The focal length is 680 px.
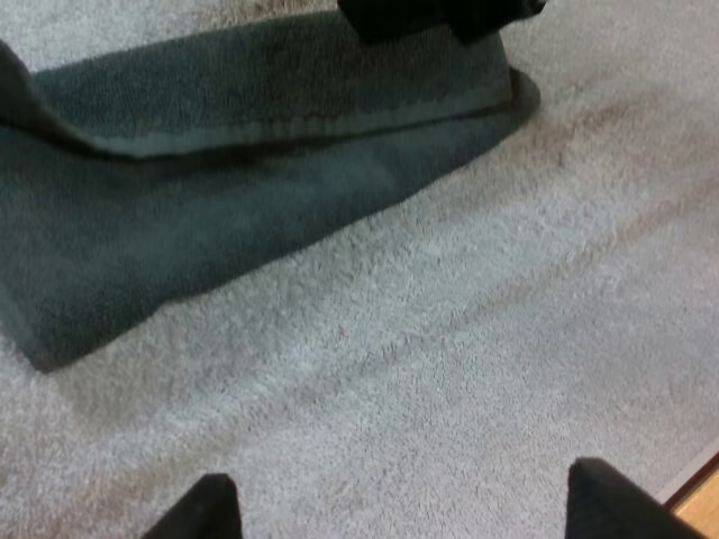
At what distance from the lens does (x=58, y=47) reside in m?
0.295

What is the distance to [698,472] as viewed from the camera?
370 mm

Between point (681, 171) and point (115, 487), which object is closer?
point (115, 487)

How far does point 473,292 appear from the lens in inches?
13.49

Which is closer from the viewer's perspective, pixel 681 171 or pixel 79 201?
pixel 79 201

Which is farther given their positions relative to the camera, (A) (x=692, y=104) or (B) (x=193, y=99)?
(A) (x=692, y=104)

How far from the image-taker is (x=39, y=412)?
25.9 centimetres

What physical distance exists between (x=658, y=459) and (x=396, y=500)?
0.153 metres

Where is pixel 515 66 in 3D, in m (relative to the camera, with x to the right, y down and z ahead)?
(0.077, -0.121, 0.385)

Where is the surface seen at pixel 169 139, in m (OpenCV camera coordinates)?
(-0.091, -0.062, 0.300)

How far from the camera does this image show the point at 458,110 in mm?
363

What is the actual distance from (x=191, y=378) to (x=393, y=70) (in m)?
0.184

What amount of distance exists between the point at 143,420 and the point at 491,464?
0.159 m

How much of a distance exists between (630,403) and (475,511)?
10.8 cm

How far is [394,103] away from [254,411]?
168mm

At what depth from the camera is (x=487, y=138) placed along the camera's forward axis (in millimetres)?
368

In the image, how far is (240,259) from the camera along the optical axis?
300mm

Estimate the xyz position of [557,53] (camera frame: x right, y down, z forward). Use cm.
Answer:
(10.5, -13.3, 40.1)

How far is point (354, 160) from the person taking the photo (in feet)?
1.089

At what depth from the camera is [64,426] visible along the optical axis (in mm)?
261

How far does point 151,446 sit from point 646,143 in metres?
0.324
